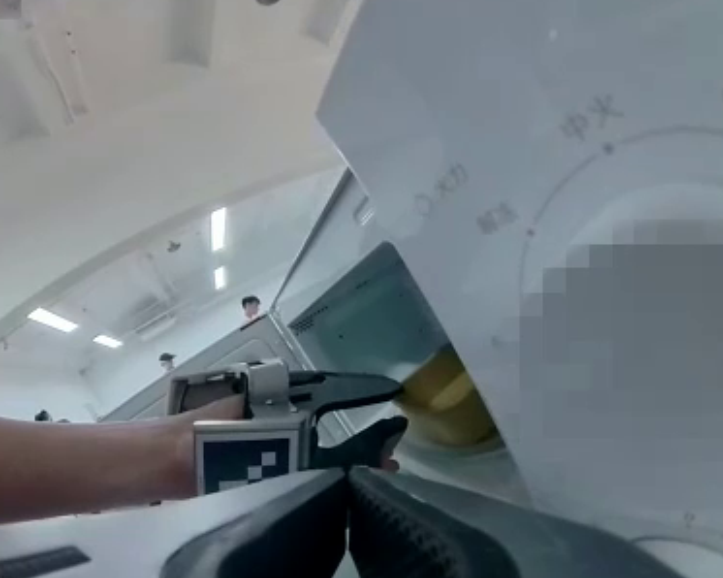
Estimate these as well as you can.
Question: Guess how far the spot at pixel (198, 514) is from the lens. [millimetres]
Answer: 58 mm

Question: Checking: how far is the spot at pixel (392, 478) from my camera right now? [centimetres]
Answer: 9.0 cm

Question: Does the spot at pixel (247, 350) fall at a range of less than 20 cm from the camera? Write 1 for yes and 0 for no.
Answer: 0

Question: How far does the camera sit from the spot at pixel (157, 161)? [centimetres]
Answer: 189.5 cm

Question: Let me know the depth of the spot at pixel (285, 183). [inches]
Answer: 98.5 in

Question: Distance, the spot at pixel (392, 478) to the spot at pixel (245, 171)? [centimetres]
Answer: 252.3 cm

